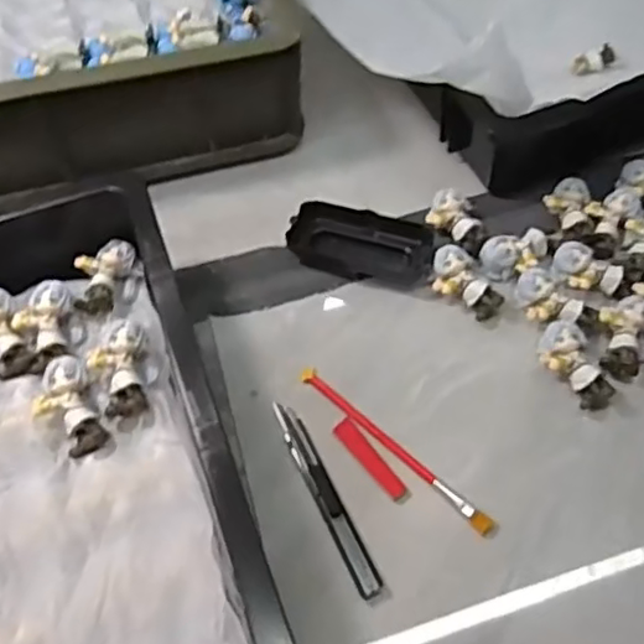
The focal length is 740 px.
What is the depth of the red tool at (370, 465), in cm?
49.3
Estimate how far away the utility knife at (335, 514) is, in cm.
47.7
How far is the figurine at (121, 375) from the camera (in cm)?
48.3
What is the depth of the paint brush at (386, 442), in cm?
49.7
